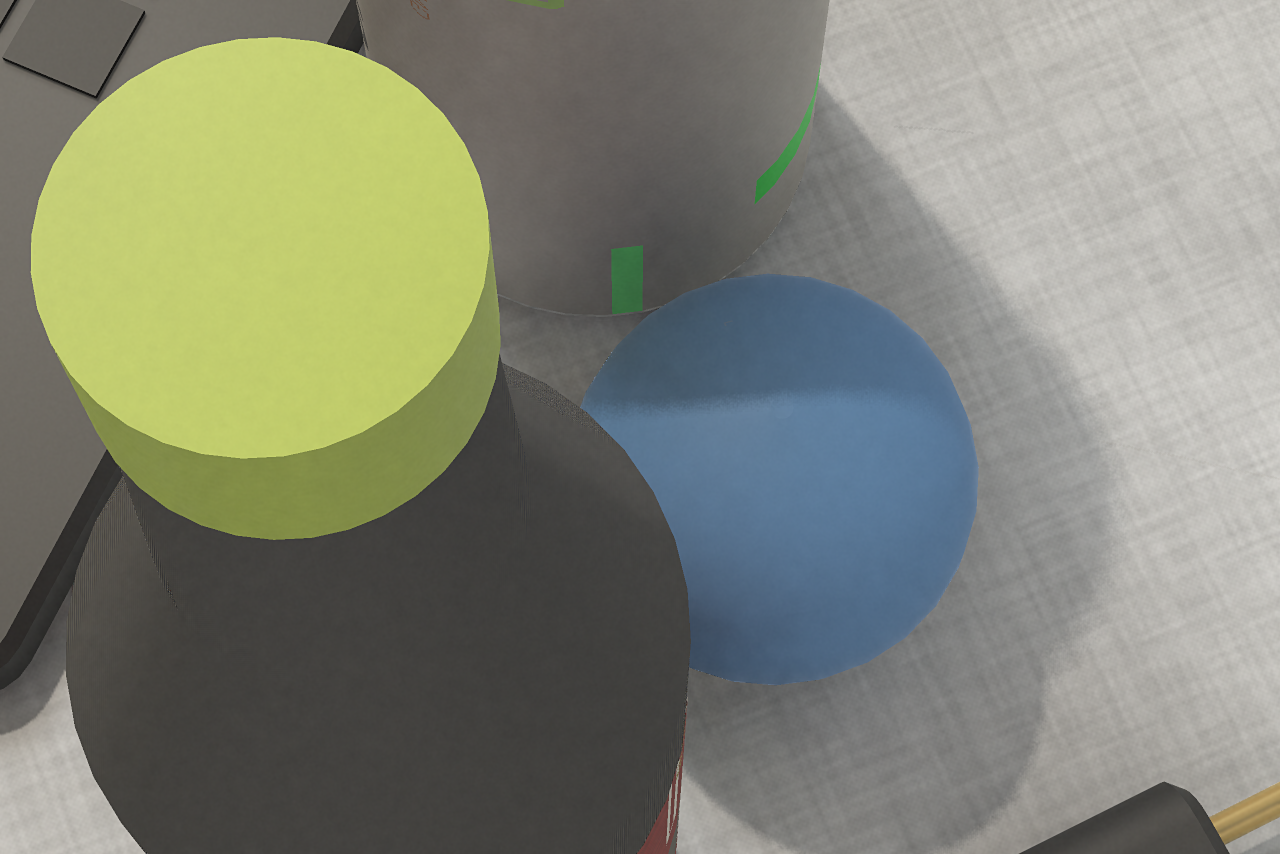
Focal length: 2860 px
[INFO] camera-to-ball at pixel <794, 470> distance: 36.7 cm
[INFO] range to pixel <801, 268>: 43.7 cm
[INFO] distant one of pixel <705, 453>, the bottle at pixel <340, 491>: pixel <705, 453>
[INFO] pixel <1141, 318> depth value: 43.5 cm
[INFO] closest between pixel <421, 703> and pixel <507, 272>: pixel <421, 703>
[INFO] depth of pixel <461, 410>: 19.4 cm
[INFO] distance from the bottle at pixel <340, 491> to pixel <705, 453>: 18.1 cm
